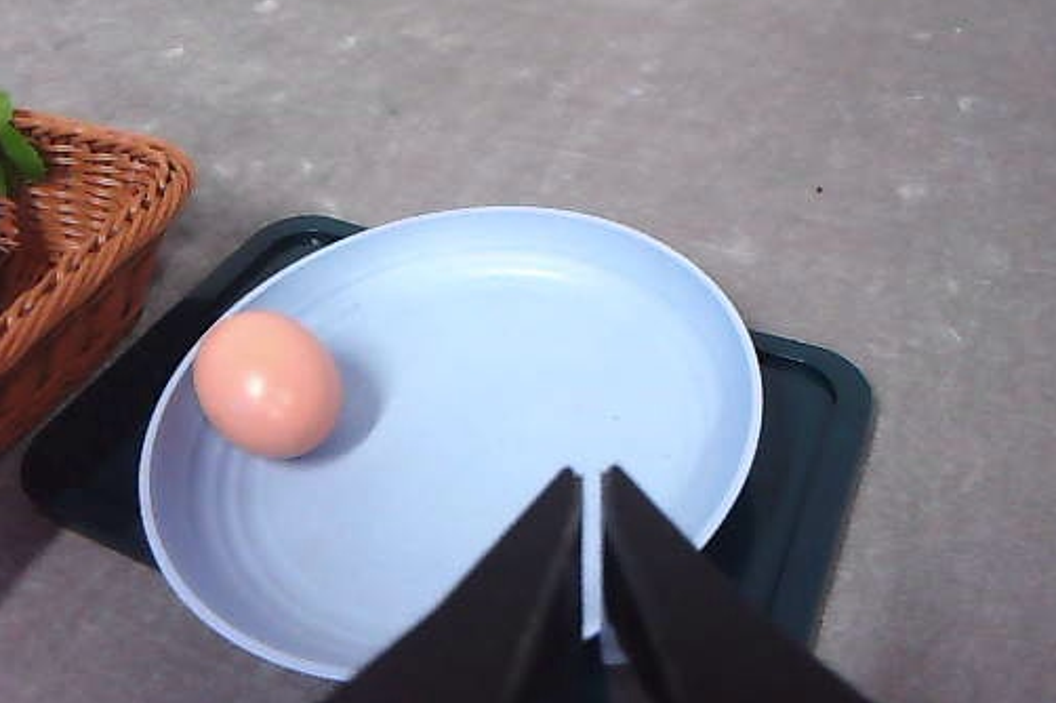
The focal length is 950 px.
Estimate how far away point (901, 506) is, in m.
0.309
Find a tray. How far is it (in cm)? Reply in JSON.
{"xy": [777, 537], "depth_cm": 29.7}
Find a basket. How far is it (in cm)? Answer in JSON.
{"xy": [11, 365], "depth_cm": 29.9}
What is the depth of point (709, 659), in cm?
7.7
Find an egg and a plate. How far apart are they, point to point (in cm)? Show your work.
Egg: at (268, 379), depth ≈ 30.3 cm
Plate: at (512, 344), depth ≈ 35.7 cm
Gap across the image ≈ 7.3 cm
Depth gap = 35.7 - 30.3 = 5.4 cm
Total distance = sqrt(gap across the image^2 + depth gap^2) = sqrt(7.3^2 + 5.4^2) = 9.1 cm
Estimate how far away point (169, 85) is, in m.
0.534
